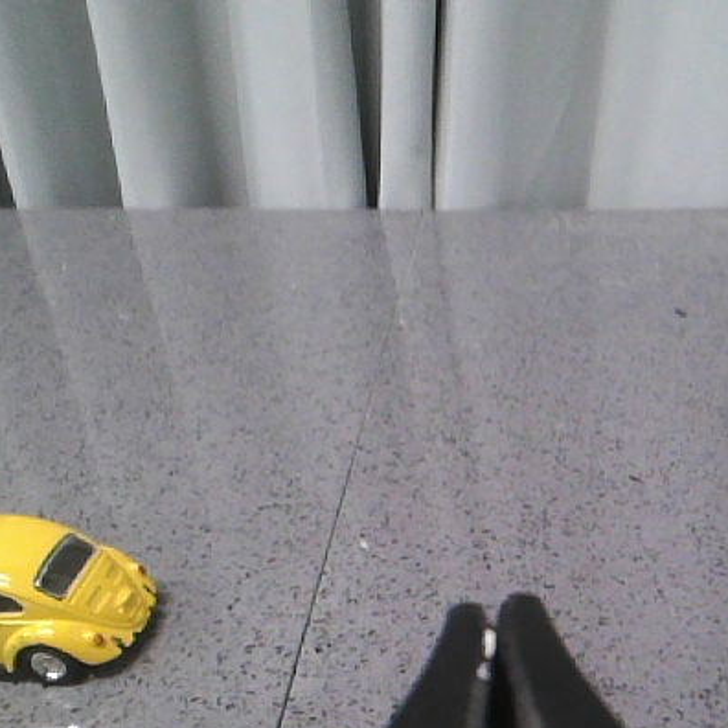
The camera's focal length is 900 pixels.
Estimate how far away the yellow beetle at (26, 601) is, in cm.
28.2
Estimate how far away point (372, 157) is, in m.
0.691
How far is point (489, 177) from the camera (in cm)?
68.1
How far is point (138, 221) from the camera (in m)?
0.667
